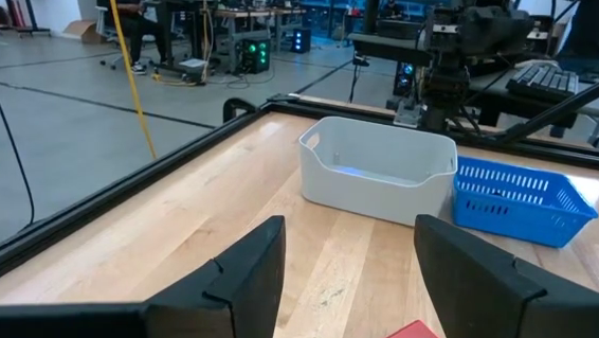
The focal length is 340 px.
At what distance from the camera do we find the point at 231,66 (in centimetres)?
451.8

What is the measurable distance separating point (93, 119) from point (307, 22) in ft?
11.92

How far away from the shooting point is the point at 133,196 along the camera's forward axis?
0.44 metres

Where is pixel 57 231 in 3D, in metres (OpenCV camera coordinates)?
(-0.248, 0.064, 0.362)

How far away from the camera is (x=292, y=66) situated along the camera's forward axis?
5293 millimetres

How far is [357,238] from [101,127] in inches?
116.59

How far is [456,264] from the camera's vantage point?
7.8 cm

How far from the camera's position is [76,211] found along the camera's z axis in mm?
385

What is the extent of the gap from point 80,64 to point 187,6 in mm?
1887

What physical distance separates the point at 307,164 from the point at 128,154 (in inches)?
91.66

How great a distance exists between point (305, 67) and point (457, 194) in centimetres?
509.2

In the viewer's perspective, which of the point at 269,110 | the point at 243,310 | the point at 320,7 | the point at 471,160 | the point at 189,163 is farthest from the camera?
the point at 320,7

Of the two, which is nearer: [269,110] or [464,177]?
[464,177]

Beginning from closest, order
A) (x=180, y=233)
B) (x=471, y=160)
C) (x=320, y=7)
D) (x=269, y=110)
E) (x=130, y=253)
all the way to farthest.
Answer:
(x=130, y=253), (x=180, y=233), (x=471, y=160), (x=269, y=110), (x=320, y=7)

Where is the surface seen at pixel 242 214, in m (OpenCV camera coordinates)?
(-0.068, 0.056, 0.423)

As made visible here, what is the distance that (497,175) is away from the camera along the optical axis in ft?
1.55

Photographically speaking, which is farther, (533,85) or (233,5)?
(233,5)

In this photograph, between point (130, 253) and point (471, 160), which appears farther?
point (471, 160)

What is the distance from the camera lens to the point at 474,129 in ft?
2.31

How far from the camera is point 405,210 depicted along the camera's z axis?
40.4 cm

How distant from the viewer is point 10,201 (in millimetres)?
1851

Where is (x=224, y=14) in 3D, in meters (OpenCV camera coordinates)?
(-0.871, -1.815, 4.047)

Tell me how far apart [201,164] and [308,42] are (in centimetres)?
544.2
